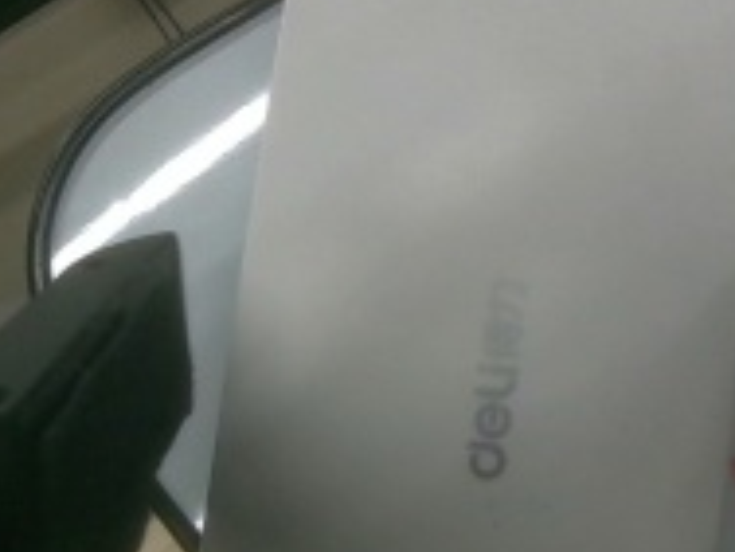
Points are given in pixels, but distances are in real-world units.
<question>What is the direct line distance between the spot at (252, 115) and the spot at (506, 393)?</question>
<answer>5.7 cm</answer>
<question>From the camera, how far is the spot at (580, 127)?</question>
<answer>9.3 cm</answer>
<question>distance camera the spot at (252, 115)</question>
<answer>12.4 cm</answer>
<question>Can you tell me whether the spot at (392, 205) or the spot at (56, 25) is closer to the camera?</question>
<answer>the spot at (392, 205)</answer>
<question>Would the spot at (68, 68) be more than 300 cm from the camera in this shot?</question>
<answer>nope</answer>
<question>Estimate depth: the spot at (506, 393).</question>
<answer>9.3 cm</answer>
